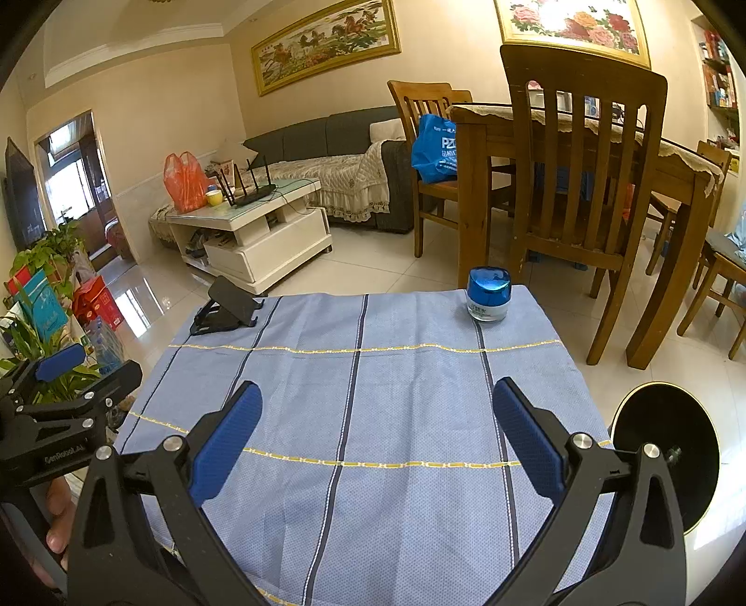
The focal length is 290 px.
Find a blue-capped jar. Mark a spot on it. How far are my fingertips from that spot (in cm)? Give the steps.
Where the fingertips would meet: pixel (378, 380), depth ≈ 12.9 cm
Blue-capped jar: pixel (488, 291), depth ≈ 35.5 cm
Ahead = object depth - fingertip depth = 35.5 - 12.9 = 22.6 cm
Right of the fingertips ≈ 14.5 cm
Down from the fingertips ≈ -4.9 cm
Distance = √(ahead² + right² + down²) = √(22.6² + 14.5² + (-4.9)²) = 27.3 cm
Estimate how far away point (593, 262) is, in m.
0.612
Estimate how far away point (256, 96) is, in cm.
260.7
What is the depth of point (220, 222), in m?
1.169
